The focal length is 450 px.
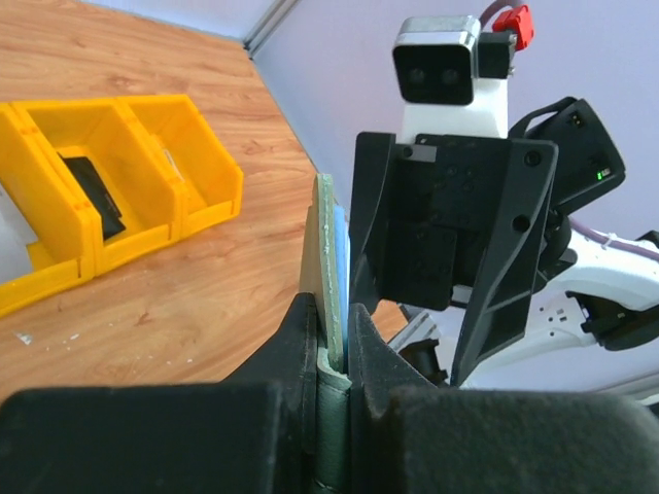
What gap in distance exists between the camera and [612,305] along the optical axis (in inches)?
19.36

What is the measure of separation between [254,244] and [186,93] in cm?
29.6

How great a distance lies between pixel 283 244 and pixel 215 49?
44.8 cm

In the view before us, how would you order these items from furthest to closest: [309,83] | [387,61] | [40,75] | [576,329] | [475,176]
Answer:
[309,83] → [387,61] → [40,75] → [576,329] → [475,176]

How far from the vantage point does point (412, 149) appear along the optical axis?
0.25 meters

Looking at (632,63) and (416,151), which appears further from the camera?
(632,63)

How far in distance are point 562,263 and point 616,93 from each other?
52.3 centimetres

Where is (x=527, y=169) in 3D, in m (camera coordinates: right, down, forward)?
(0.095, -0.037, 0.211)

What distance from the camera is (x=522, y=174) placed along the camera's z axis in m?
0.21

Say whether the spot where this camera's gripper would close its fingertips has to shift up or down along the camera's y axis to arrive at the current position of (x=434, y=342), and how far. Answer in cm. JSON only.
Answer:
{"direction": "down", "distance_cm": 11.5}

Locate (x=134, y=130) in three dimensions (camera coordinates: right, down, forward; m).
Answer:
(-0.229, -0.137, 0.527)

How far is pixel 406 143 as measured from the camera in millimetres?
251

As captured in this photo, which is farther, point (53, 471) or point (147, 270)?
point (147, 270)

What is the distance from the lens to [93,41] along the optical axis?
0.66m

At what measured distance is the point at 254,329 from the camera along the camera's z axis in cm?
60.9

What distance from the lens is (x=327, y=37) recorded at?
0.96 meters

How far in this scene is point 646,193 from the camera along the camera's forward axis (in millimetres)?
721

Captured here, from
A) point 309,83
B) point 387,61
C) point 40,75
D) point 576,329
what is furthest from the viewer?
point 309,83

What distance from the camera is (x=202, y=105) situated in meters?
0.77

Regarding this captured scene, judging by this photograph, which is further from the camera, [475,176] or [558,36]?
[558,36]

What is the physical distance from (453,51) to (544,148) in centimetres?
6.5

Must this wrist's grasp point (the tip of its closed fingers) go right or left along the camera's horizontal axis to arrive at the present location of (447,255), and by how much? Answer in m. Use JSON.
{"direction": "right", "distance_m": 0.064}

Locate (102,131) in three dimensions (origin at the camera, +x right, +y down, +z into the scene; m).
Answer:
(-0.275, -0.141, 0.543)

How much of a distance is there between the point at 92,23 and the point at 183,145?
0.25 meters

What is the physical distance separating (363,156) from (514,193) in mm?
82

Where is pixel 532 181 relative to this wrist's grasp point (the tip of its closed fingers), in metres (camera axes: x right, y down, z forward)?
(0.094, -0.051, 0.060)

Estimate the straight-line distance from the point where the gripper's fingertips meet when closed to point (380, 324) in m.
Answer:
0.70
